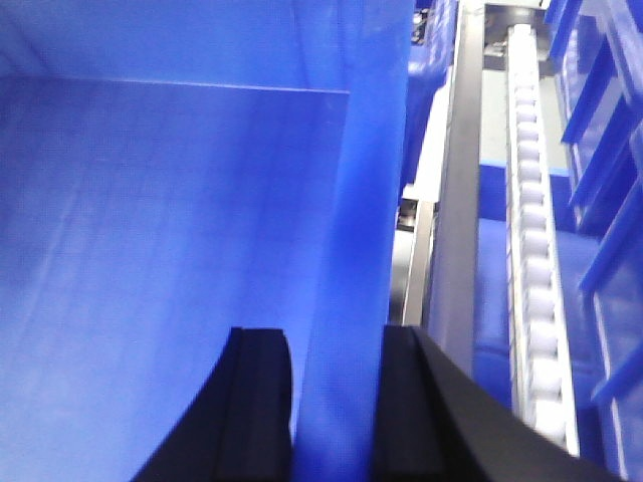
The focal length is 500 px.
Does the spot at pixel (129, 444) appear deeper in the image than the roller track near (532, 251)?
No.
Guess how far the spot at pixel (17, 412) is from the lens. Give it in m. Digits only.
0.279
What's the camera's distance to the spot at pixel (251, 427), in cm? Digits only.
7.9
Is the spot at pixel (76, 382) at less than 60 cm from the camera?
Yes.
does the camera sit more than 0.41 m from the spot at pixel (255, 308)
No.
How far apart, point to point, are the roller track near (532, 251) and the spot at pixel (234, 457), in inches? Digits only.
17.5
